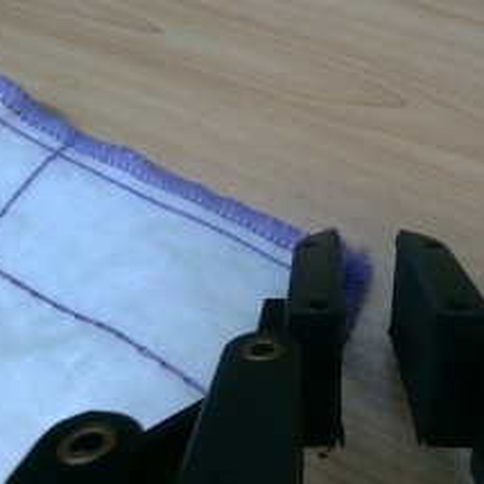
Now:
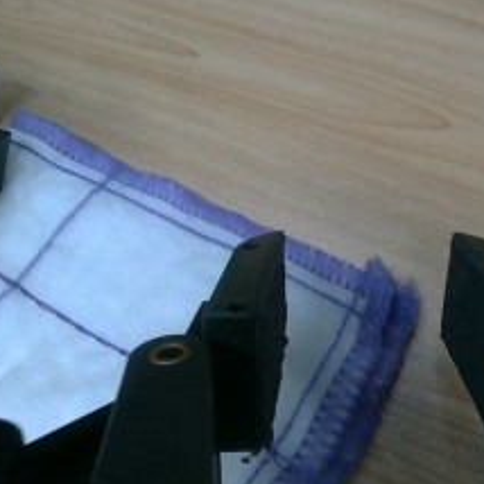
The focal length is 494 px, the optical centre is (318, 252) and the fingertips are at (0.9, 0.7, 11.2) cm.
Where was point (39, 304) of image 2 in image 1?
out of view
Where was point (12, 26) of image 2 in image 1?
out of view
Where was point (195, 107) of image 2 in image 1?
[157, 81]
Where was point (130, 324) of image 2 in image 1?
[86, 290]
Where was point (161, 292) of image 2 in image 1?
[120, 259]
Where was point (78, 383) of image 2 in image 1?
[30, 345]
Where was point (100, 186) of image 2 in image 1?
[57, 153]
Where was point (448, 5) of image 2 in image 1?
out of view
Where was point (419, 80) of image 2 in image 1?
[379, 61]
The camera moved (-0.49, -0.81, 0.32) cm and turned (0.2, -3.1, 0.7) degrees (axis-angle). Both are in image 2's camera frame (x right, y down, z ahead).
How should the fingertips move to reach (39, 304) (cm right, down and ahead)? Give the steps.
Match in image 1: out of view, so can't triangulate
Depth by eye ≈ 13.6 cm
Right of the camera = (x - centre x) × depth / focal length = (39 - 318) × 13.6 / 494 = -7.7 cm
Down from the camera = (y - centre y) × depth / focal length = (304 - 252) × 13.6 / 494 = 1.4 cm
Offset = (right, down, depth) - fingertips = (-7.7, 1.4, 13.6) - (0.9, 0.7, 11.2) = (-8.6, 0.7, 2.4) cm
If I closed now, would that point be between the fingertips? no
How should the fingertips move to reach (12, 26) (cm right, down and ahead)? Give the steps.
Match in image 1: out of view, so can't triangulate
Depth by eye ≈ 20.9 cm
Right of the camera ≈ -13.1 cm
Down from the camera ≈ -9.7 cm
Offset = (right, down, depth) - fingertips = (-13.1, -9.7, 20.9) - (0.9, 0.7, 11.2) = (-14.0, -10.4, 9.7) cm
If I closed now, would that point be between the fingertips? no
